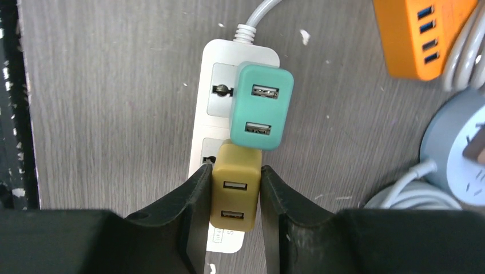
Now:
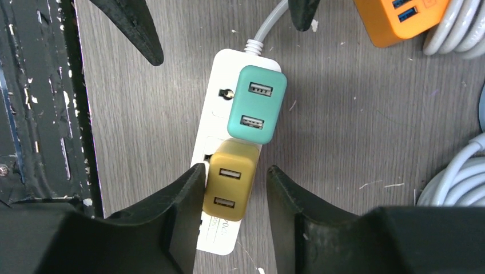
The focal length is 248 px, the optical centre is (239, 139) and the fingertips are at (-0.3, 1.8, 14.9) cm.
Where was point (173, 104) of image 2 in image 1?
[140, 95]
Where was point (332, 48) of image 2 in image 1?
[317, 64]
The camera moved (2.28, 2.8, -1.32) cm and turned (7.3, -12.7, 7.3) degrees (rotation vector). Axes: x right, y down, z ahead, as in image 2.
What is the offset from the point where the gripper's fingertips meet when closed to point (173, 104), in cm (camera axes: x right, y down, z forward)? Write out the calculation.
Match in image 1: (140, 95)
Lens distortion: small
Corrected for the turn = (140, 95) rotated by (-7.3, 12.7, -7.3) degrees = (198, 137)
Shift in y = 137 − 104 = 33 px
Pixels from centre = 137 − 139 = -2 px
Depth = (focal length × move down − pixels from centre × move ahead) ÷ shift = (248 × 2.8 − (-2) × (-1.32)) ÷ 33 = (694.4 − 2.64) ÷ 33 = 691.76 ÷ 33 = 21.0 cm
Right of the camera = (x − centre x) × depth ÷ focal length = (173 − 239) × 21.0 ÷ 248 = -5.6 cm
Down from the camera = (y − centre y) × depth ÷ focal length = (104 − 139) × 21.0 ÷ 248 = -3.0 cm
Offset = (right, down, depth) − fingertips = (-5.6, -3.0, 21.0) − (-0.3, 1.8, 14.9) = (-5.3, -4.8, 6.1) cm
Between the fingers? no
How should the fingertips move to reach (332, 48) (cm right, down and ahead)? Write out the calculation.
Match in image 1: (317, 64)
Lens distortion: small
Corrected for the turn = (317, 64) rotated by (-7.3, 12.7, -7.3) degrees = (370, 79)
Shift in x = 370 − 332 = 38 px
Pixels from centre = 370 − 239 = 131 px
Depth = (focal length × move right − pixels from centre × move ahead) ÷ shift = (248 × 2.28 − 131 × (-1.32)) ÷ 38 = (565.44 − (-172.92)) ÷ 38 = 738.36 ÷ 38 = 19.4 cm
Right of the camera ≈ 7.3 cm
Down from the camera ≈ -7.3 cm
Offset = (right, down, depth) − fingertips = (7.3, -7.3, 19.4) − (-0.3, 1.8, 14.9) = (7.6, -9.1, 4.5) cm
Between the fingers? no
